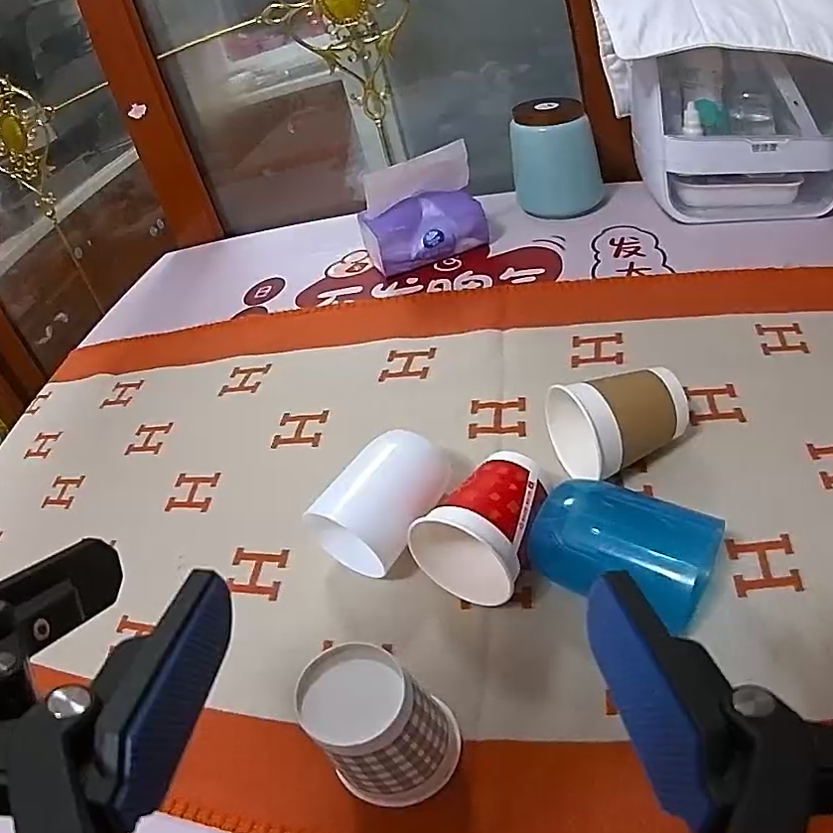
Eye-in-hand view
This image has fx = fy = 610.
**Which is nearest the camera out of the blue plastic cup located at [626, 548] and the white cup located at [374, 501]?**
The blue plastic cup.

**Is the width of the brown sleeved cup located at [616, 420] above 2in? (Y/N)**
Y.

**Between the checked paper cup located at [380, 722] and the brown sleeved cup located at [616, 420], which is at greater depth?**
The brown sleeved cup.

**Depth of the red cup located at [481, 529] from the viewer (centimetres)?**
33.0cm.

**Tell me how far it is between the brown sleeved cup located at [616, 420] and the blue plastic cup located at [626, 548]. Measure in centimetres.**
9.6cm.

